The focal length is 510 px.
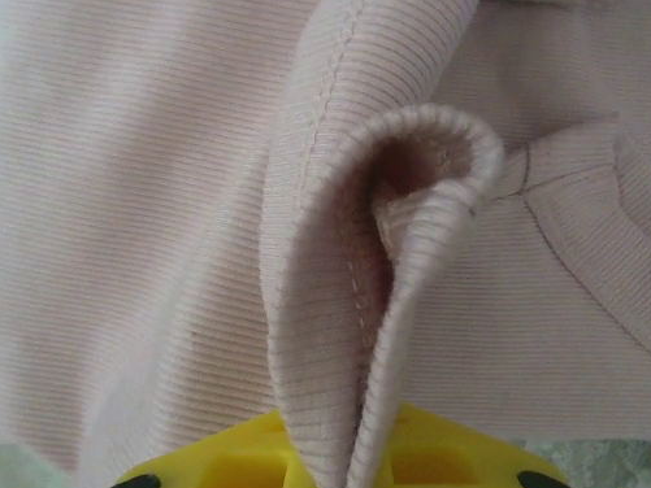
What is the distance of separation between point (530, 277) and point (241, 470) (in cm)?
11.0

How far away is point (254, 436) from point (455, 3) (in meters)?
0.077

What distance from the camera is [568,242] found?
15.1 cm

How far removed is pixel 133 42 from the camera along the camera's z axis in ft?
0.439

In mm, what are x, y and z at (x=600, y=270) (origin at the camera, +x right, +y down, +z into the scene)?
(83, 8, 151)

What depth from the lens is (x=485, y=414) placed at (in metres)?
0.152

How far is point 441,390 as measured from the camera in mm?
150

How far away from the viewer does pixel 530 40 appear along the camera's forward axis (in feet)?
0.495

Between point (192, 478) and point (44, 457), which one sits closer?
point (192, 478)

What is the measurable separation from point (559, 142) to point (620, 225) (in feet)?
0.106

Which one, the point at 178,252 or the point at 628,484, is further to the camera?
the point at 628,484

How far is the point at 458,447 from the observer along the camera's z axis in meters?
0.071

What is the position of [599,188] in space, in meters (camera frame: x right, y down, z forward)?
(0.083, -0.017, 0.151)

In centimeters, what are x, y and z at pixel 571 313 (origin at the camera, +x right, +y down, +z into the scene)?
(7.4, 2.1, 15.2)

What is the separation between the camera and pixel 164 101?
133 mm

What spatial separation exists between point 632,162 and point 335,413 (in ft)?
0.437

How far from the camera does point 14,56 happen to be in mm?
137

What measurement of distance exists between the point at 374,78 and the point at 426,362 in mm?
95

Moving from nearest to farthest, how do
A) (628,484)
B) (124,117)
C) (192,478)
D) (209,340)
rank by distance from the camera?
1. (192,478)
2. (209,340)
3. (124,117)
4. (628,484)

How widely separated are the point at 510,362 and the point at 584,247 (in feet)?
0.135

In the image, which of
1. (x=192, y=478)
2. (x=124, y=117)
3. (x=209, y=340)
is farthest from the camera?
(x=124, y=117)

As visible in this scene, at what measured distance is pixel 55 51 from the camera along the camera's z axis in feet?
0.445
